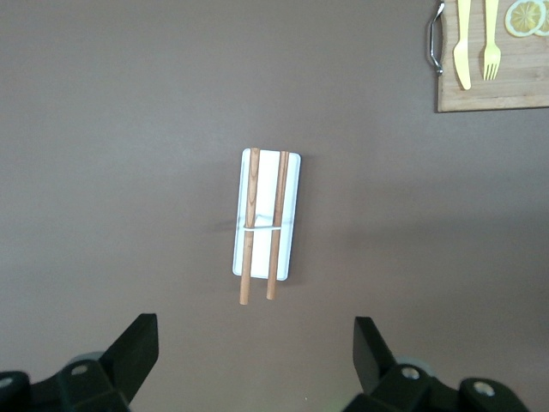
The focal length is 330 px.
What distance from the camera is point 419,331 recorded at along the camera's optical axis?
645mm

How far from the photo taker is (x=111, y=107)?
61.3 centimetres

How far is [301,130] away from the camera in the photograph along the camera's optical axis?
603 mm

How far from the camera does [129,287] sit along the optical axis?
0.661 meters

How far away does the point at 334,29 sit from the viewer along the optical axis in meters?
0.577

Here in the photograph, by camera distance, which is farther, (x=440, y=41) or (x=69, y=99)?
(x=69, y=99)

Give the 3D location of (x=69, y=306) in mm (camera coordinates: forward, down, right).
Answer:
(673, 198, -423)

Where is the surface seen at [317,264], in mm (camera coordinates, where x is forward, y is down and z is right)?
(637, 105, 78)

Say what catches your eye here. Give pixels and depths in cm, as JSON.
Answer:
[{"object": "white tray", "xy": [268, 215], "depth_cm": 56.3}]

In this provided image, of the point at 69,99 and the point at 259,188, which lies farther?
the point at 69,99

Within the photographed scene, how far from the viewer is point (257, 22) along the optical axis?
58.1cm

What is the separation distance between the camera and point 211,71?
59.6 centimetres

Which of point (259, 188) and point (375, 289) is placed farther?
point (375, 289)

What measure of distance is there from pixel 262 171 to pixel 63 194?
1.300ft

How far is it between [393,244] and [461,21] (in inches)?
15.63

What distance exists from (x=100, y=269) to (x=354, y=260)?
19.69 inches

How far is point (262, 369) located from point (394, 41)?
667 millimetres

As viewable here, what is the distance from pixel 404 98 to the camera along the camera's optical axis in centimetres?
58.7
